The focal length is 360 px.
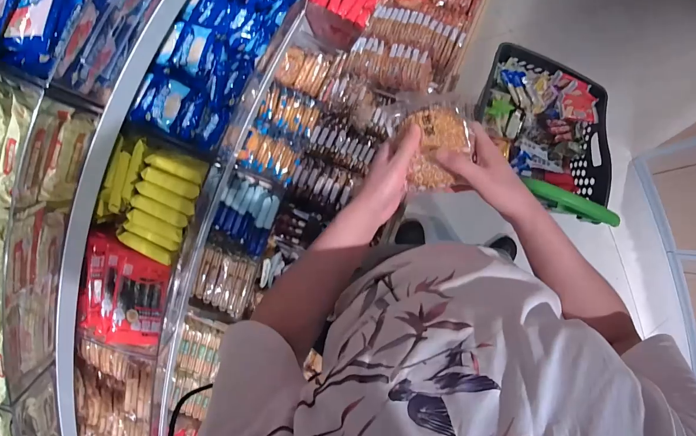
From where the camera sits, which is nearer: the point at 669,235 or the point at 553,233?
the point at 553,233

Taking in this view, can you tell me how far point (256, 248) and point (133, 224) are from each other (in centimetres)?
33.6

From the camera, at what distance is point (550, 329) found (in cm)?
23.5

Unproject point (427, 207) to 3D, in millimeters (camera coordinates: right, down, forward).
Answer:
(320, -42, 1427)

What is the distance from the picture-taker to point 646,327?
4.223 feet

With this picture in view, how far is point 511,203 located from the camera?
365mm

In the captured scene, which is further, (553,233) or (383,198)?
(383,198)

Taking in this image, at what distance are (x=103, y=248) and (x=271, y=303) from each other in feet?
0.853

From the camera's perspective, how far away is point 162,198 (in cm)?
41.3

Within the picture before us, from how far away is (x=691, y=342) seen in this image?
1.203 metres

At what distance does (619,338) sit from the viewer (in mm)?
304

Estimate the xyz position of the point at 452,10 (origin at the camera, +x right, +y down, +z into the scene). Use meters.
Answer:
(0.266, -0.576, 0.846)

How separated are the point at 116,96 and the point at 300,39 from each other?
510 mm

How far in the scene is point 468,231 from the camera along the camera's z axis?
1.385m

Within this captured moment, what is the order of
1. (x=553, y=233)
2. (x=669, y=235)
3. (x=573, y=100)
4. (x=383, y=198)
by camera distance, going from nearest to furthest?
(x=553, y=233), (x=383, y=198), (x=573, y=100), (x=669, y=235)

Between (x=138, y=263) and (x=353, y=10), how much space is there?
0.630 m

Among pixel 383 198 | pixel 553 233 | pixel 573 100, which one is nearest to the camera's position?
pixel 553 233

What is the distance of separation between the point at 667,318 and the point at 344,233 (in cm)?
186.4

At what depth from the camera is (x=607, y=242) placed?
1.352 m

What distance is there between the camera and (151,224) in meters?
0.415

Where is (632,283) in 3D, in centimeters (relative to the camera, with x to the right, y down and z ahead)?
(133.6, 32.5, 130.1)

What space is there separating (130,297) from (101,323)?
0.075 metres
